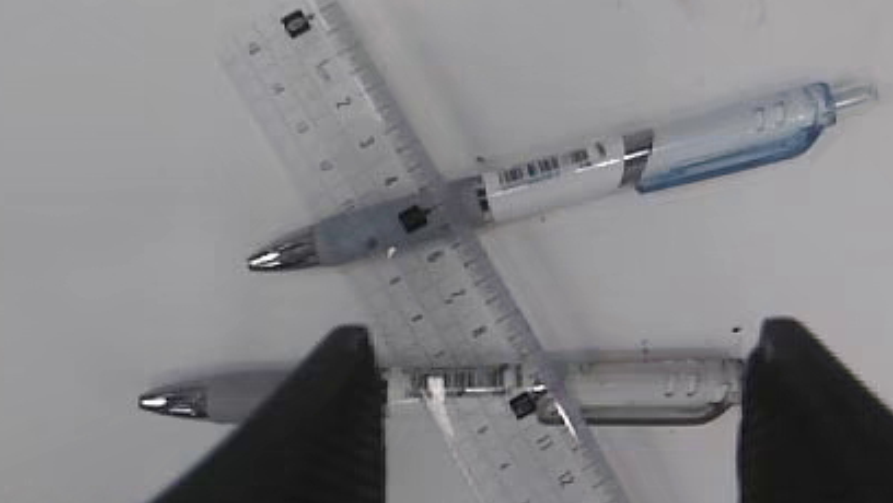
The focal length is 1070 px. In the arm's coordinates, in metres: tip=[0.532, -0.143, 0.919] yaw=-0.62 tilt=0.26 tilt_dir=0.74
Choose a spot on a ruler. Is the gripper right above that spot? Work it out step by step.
Ruler: pixel (305, 73)
Where the gripper would land: (515, 138)
Error right in the picture ≈ -0.047 m
Error up in the picture ≈ 0.017 m
Picture right, in the arm's axes = (cos(yaw), sin(yaw)) = (cos(-0.62), sin(-0.62)) = (0.814, -0.581)
Picture up, in the arm's axes = (-sin(yaw), cos(yaw)) = (0.581, 0.814)
Move = error right × picture right + error up × picture up = -0.047 × (0.814, -0.581) + 0.017 × (0.581, 0.814) = (-0.028, 0.041) m
Goal = tip + move = (0.532, -0.143) + (-0.028, 0.041) = (0.504, -0.102) m
Length of the move = √((-0.028)² + 0.041²) = 0.050 m
Lined up (within 0.02 m)? 0.050 ≥ 0.02, so no
